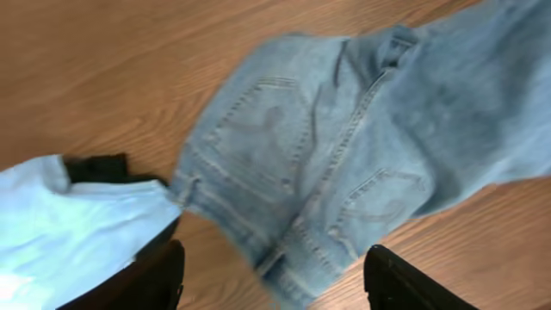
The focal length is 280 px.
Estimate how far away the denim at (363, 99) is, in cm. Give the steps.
True size ≈ 30.2 cm
Endpoints: (329, 37), (426, 214)
Apparent size = sqrt((426 - 329)^2 + (214 - 37)^2) = 202 px
Depth = focal length * true size / apparent size = 280 * 30.2 / 202 = 41.9 cm
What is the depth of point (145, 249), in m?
0.381
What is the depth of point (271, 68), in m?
0.419
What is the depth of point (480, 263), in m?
0.416
